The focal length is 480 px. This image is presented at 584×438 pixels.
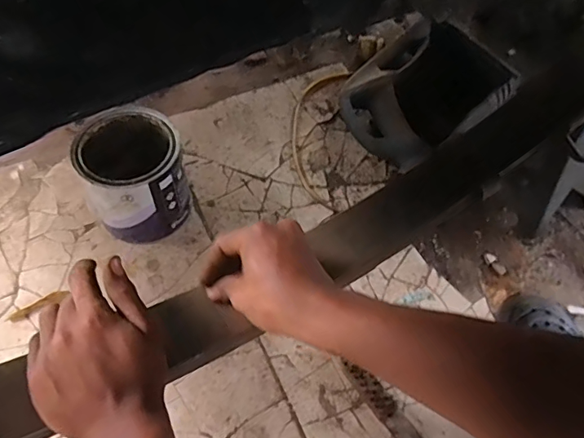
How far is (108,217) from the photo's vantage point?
708mm

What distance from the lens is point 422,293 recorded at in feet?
2.441

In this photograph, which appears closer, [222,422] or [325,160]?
[222,422]

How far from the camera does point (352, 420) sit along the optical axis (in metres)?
0.639

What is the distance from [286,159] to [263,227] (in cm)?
46.9

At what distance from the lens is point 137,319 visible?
1.211 feet

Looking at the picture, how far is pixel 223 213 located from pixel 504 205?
488 mm

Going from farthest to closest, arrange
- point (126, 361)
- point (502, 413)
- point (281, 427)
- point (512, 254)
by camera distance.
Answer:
point (512, 254) → point (281, 427) → point (126, 361) → point (502, 413)

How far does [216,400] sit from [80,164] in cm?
36.7

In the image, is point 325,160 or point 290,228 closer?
point 290,228

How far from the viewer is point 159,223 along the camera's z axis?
741mm

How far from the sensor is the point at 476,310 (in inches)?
29.11

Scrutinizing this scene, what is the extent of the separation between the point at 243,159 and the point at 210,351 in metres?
0.477

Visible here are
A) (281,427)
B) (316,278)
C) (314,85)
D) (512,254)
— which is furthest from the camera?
(314,85)

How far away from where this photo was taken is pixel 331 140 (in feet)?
2.891

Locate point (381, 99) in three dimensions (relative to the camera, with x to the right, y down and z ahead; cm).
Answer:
(15.5, -20.7, 83.3)

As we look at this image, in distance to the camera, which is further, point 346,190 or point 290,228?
point 346,190

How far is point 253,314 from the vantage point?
1.273ft

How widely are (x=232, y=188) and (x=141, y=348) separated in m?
0.481

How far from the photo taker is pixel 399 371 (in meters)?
0.336

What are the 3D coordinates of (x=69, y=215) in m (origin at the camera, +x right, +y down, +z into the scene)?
(-0.356, -0.005, 0.769)

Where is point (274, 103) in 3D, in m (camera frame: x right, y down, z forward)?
(-0.033, -0.219, 0.905)

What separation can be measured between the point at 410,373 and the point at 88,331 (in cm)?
23.1
